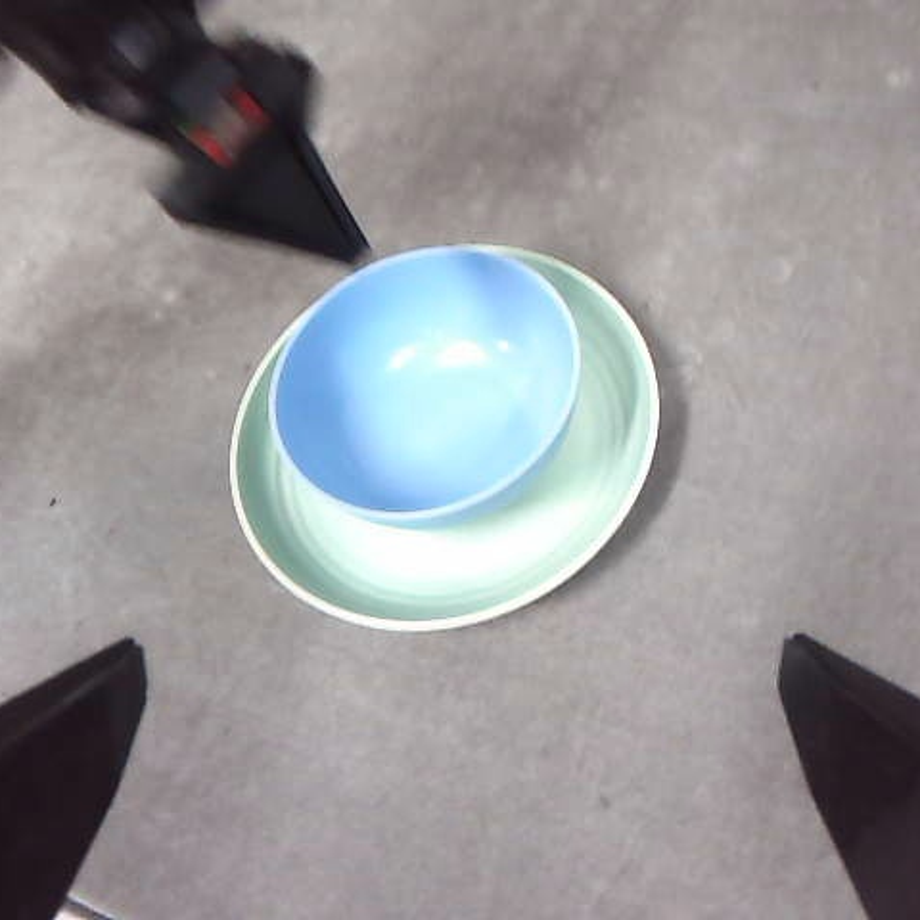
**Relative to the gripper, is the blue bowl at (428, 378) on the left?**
Yes.

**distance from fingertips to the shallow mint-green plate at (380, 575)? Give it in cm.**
27.1

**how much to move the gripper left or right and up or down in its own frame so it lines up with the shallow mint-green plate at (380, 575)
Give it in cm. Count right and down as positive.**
-3.7, 11.9

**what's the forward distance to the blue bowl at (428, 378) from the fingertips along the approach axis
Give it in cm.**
31.5

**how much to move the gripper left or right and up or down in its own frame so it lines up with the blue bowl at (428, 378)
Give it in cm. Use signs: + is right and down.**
-1.7, 4.8

